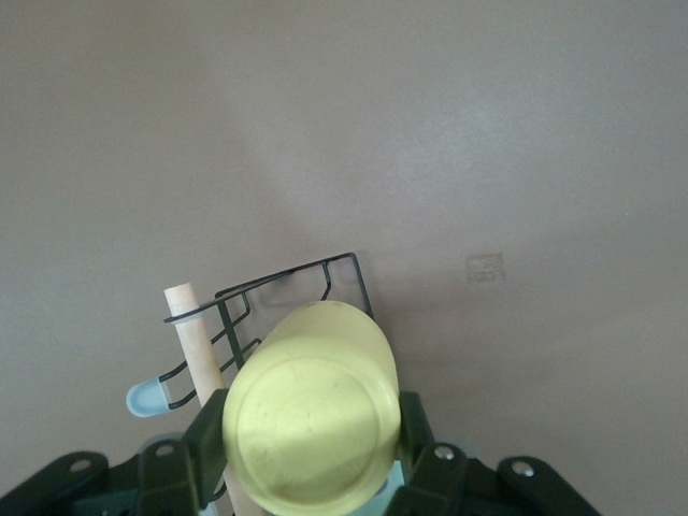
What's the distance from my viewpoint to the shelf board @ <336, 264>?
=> I don't see the shelf board anywhere in the frame.
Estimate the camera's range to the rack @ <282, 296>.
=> about 37.4 cm
